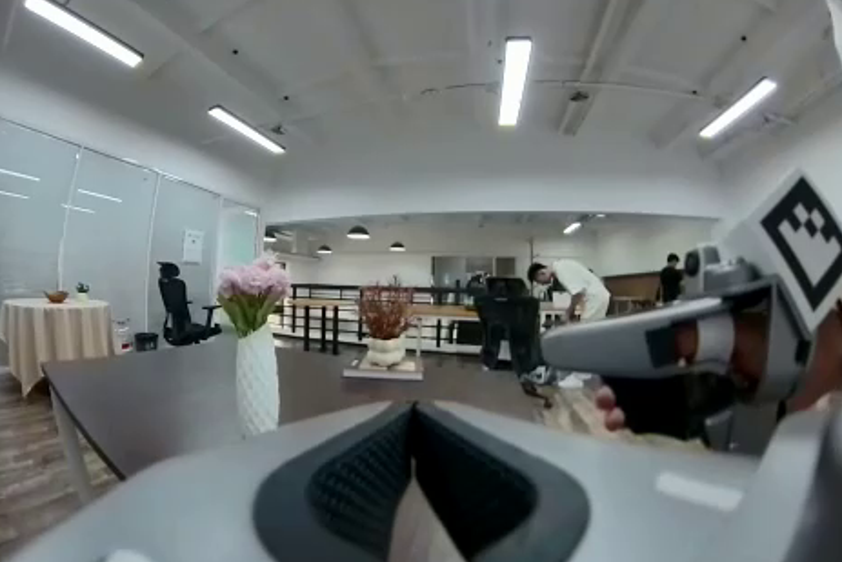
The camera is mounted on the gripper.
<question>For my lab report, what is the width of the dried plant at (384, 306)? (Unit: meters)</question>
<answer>Approx. 0.151 meters</answer>
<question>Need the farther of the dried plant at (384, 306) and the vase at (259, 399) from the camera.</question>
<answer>The dried plant</answer>
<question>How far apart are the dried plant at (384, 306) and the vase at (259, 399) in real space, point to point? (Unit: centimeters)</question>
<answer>Approx. 44.9 centimeters</answer>
